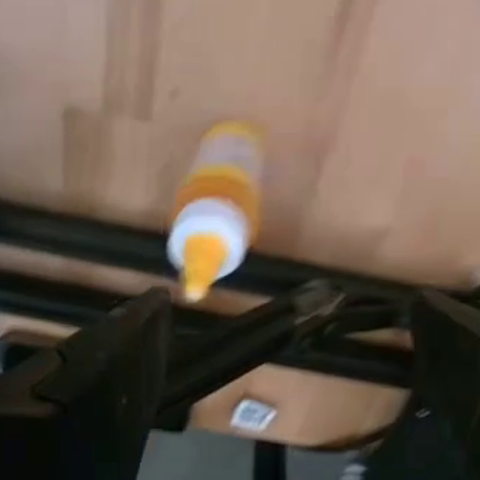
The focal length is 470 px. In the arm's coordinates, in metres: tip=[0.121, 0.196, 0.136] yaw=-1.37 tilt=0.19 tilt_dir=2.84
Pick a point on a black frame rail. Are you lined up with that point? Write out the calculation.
Black frame rail: at (55, 233)
Where the gripper would land: (304, 126)
Gap right in the picture ≈ -0.142 m
Gap up in the picture ≈ -0.062 m
Picture right, in the arm's axes = (cos(yaw), sin(yaw)) = (cos(-1.37), sin(-1.37)) = (0.199, -0.980)
Picture up, in the arm's axes = (-sin(yaw), cos(yaw)) = (0.980, 0.199)
Move = gap right * picture right + gap up * picture up = -0.142 * (0.199, -0.980) + (-0.062) * (0.980, 0.199) = (-0.089, 0.127) m
Target = tip + move = (0.121, 0.196) + (-0.089, 0.127) = (0.032, 0.323) m
Length of the move = sqrt((-0.089)^2 + 0.127^2) = 0.155 m
Lined up (within 0.02 m)? 0.155 >= 0.02, so no
